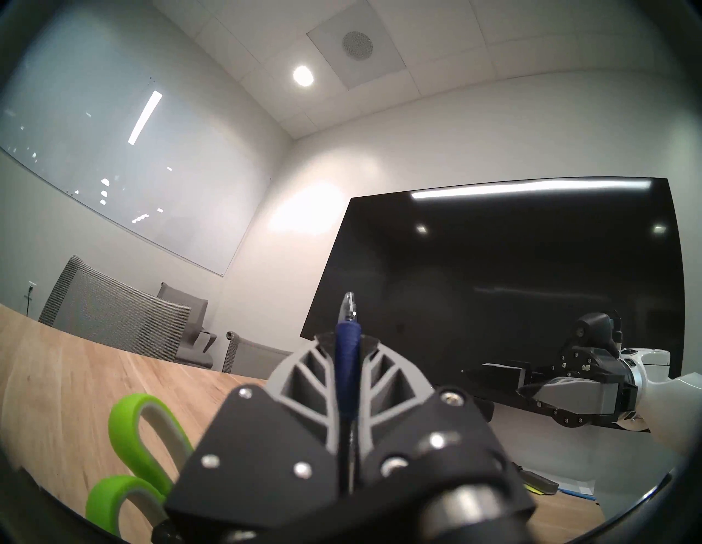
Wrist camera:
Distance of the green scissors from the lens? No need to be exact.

~7 cm

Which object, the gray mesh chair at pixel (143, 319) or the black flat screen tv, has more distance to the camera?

the black flat screen tv

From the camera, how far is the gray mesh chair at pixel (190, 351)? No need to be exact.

~198 cm

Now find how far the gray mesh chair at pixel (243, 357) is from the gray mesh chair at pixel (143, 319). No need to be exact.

~39 cm

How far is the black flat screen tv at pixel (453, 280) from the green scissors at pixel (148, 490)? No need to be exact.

~119 cm

